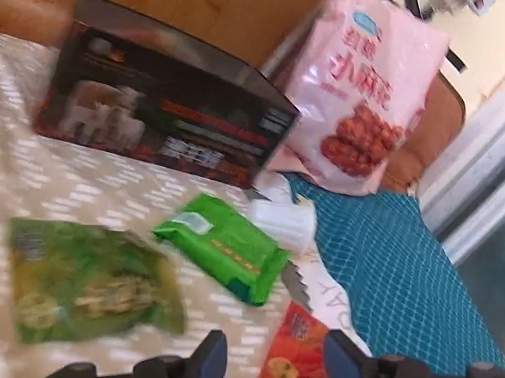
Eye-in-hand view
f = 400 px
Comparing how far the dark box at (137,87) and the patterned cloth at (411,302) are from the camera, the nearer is the dark box.
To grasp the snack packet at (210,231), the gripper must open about 7.5 centimeters.
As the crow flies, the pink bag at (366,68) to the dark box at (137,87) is 24.5 centimeters.
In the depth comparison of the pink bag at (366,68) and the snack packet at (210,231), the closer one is the snack packet.
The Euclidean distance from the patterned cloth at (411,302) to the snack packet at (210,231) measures 23.3 centimeters.
